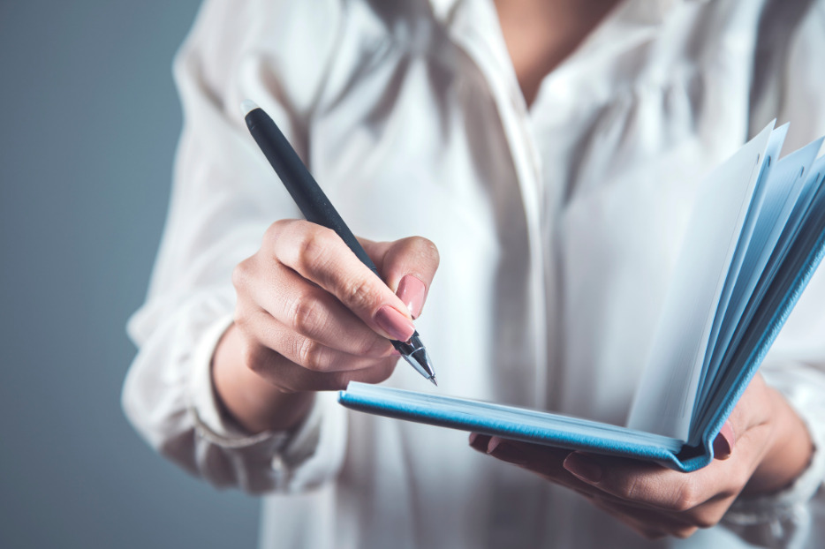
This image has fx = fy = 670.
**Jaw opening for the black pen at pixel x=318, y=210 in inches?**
Maybe 0.4 inches.

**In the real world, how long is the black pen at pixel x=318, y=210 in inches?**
around 5.3 inches

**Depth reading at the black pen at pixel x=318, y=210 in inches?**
About 10.5 inches from the camera.

